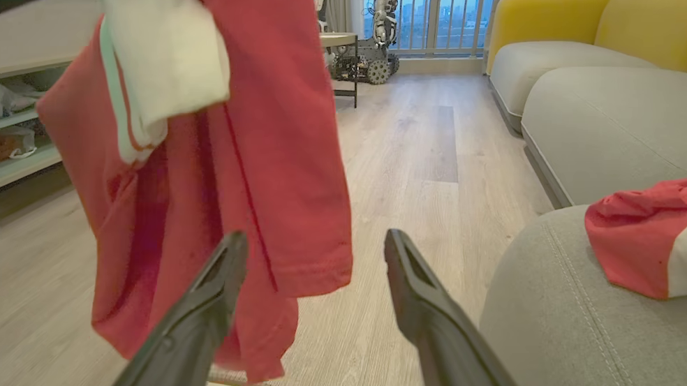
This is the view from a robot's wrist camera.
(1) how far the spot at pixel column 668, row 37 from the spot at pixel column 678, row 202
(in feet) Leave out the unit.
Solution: 6.0
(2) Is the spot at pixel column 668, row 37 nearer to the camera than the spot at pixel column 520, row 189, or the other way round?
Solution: spot at pixel column 520, row 189
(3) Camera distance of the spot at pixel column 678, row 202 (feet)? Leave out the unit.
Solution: 1.0
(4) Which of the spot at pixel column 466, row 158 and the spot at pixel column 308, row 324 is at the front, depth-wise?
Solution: spot at pixel column 308, row 324
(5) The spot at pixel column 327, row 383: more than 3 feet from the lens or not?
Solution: no
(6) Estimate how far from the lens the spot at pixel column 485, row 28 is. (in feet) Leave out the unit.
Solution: 11.2
